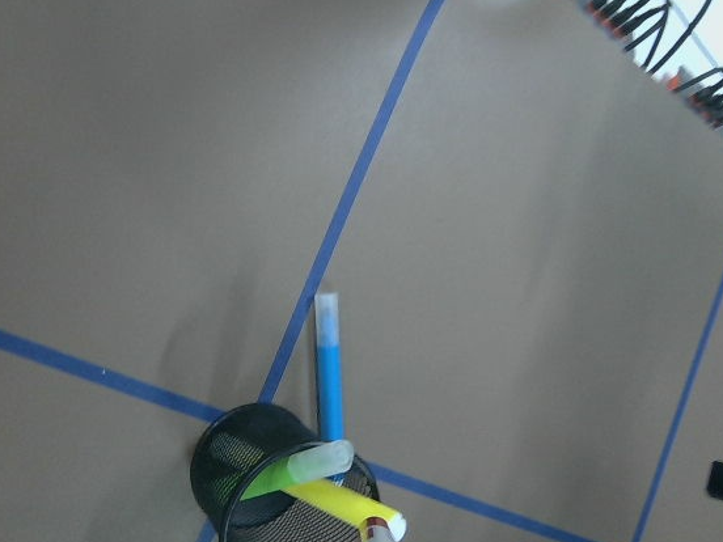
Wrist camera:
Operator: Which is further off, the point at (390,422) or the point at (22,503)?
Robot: point at (390,422)
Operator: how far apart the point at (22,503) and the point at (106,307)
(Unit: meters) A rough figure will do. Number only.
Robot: 0.11
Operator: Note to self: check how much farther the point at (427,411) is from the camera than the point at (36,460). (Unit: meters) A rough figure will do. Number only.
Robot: 0.10
